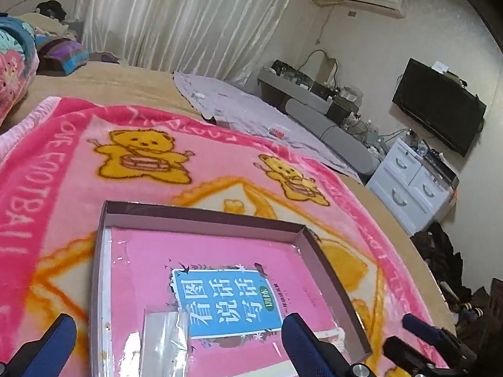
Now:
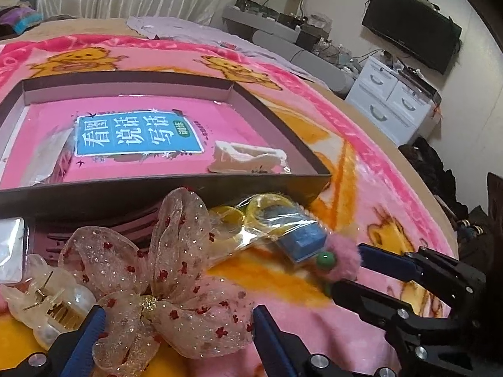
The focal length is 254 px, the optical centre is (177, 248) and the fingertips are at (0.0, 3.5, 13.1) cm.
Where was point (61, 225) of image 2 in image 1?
out of view
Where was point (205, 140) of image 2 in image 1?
[285, 314]
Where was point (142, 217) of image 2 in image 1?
out of view
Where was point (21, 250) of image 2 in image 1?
out of view
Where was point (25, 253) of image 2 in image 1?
out of view
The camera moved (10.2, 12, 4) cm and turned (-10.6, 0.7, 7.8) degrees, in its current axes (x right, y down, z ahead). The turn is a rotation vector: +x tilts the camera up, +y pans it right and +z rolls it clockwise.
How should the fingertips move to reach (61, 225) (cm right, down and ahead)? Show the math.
Same point in image 1: out of view, so can't triangulate
Depth by eye: about 14.8 cm
Right of the camera: about -7.3 cm
Down from the camera: about -1.4 cm
Offset = (right, down, depth) - fingertips = (-7.3, -1.4, 14.8) - (0.0, 3.5, 13.1) = (-7.3, -4.9, 1.7) cm
If I closed now, would that point be between the fingertips? no
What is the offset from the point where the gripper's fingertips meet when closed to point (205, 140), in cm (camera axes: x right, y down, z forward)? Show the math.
Same point in image 1: (285, 314)
Lens distortion: too large to triangulate
Depth by eye: about 24.7 cm
Right of the camera: about 3.0 cm
Down from the camera: about -11.3 cm
Offset = (right, down, depth) - fingertips = (3.0, -11.3, 24.7) - (0.0, 3.5, 13.1) = (3.0, -14.8, 11.6) cm
If I closed now, would that point be between the fingertips? no
